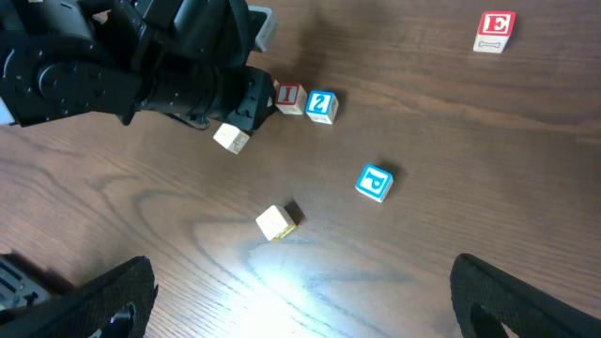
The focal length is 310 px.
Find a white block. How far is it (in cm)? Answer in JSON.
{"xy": [276, 223], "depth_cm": 35.1}
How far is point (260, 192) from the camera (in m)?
0.40
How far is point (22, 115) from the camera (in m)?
0.18
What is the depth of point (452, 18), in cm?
36.6
